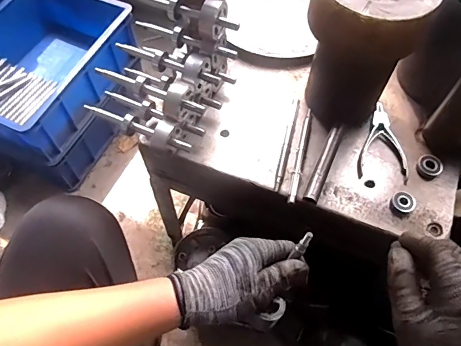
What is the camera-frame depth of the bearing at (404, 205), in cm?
56.0
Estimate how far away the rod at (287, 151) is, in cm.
59.7
